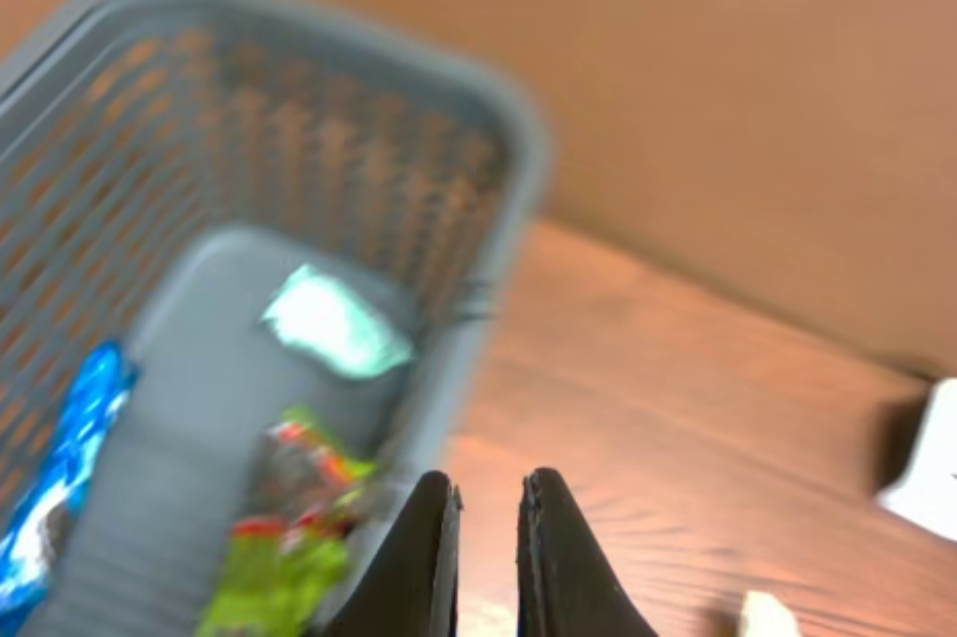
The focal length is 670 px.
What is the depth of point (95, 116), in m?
0.428
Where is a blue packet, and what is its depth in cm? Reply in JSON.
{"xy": [11, 588], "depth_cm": 41.6}
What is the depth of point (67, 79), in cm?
39.5
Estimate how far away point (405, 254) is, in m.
0.577
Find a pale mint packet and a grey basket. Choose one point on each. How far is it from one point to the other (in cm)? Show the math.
Pale mint packet: pixel (322, 318), depth: about 55.6 cm
Grey basket: pixel (217, 139), depth: about 52.5 cm
Gap in the image plane: about 16.2 cm
Depth gap = 55.6 - 52.5 = 3.1 cm
Total distance = sqrt(gap in the image plane^2 + depth gap^2) = sqrt(16.2^2 + 3.1^2) = 16.5 cm
